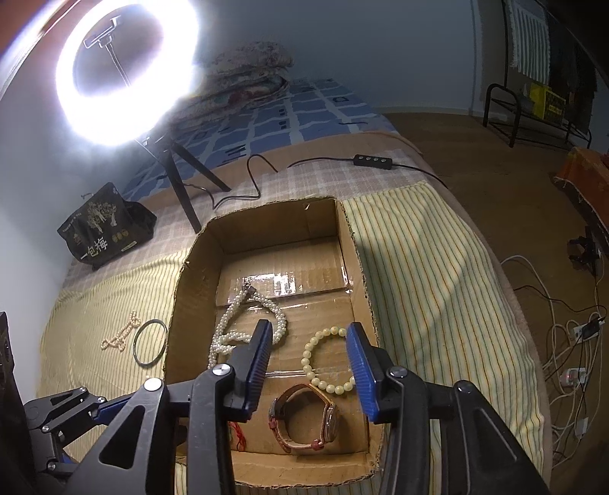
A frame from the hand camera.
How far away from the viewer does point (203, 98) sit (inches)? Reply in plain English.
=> Point (203, 98) has a depth from the camera of 31.6in.
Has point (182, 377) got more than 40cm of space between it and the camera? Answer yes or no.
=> No
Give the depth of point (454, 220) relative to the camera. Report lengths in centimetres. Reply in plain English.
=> The estimated depth of point (454, 220) from the camera is 26.6cm.
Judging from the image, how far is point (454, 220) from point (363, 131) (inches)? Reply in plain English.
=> The estimated distance from point (363, 131) to point (454, 220) is 14.7in.
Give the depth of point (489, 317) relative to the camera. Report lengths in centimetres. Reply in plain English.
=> Point (489, 317) is at a depth of 19.2cm.
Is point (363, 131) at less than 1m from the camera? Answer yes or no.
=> Yes
